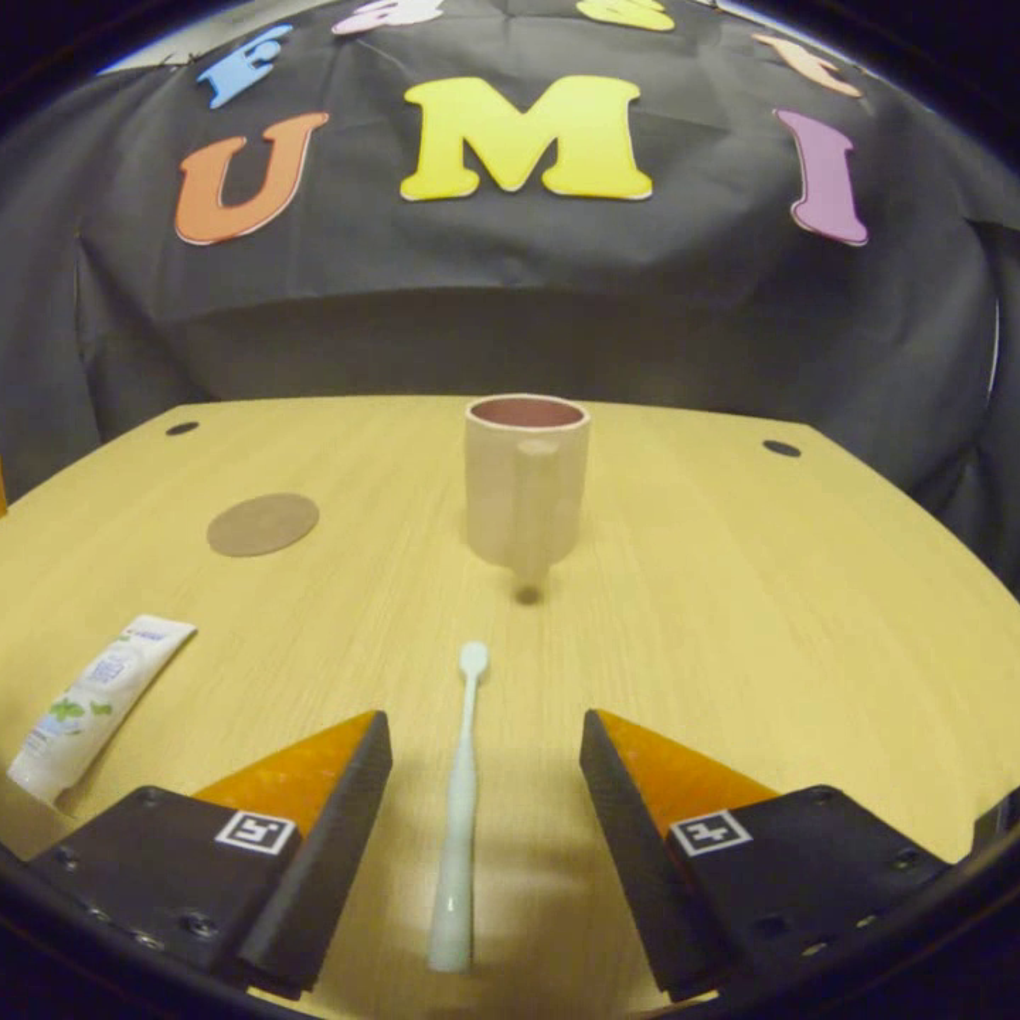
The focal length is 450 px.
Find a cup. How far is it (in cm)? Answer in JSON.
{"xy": [524, 479], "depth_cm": 23.0}
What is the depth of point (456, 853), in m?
0.129
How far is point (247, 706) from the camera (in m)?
0.189
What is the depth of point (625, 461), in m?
0.440
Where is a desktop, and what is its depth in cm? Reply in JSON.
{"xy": [779, 609], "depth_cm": 24.6}
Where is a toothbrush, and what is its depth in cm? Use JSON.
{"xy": [459, 808], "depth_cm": 14.8}
